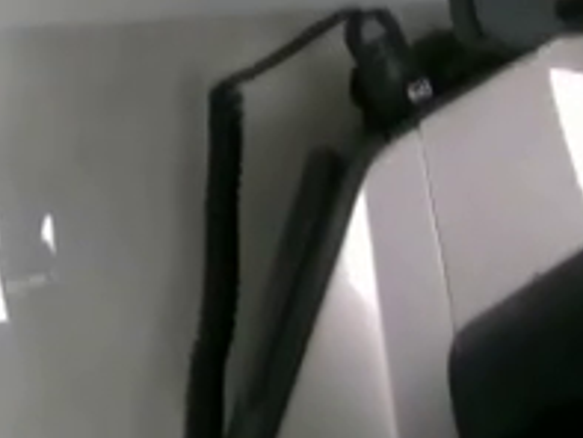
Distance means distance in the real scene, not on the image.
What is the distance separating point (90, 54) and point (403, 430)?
0.291 meters

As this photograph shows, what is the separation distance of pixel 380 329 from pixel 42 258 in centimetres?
23.8

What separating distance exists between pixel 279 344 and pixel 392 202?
3.07 inches

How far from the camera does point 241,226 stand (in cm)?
52.8

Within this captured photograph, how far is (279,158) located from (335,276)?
0.119 m

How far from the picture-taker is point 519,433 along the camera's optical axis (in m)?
0.456

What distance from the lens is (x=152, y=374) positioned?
58.9 cm

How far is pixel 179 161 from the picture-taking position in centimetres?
58.4

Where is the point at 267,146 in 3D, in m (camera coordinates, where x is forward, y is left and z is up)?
(0.523, 0.014, 0.039)

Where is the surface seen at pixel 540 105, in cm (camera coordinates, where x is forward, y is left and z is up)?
(43.6, -10.9, 5.1)

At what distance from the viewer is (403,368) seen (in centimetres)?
42.1

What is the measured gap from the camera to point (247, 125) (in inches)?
20.61

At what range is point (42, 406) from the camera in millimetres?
573

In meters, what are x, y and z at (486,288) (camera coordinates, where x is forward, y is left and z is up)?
(0.433, -0.084, -0.030)

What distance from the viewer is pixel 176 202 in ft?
1.920

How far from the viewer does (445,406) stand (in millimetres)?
428

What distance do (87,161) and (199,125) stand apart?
7.2cm

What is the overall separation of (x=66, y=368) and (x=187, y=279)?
9.0 centimetres
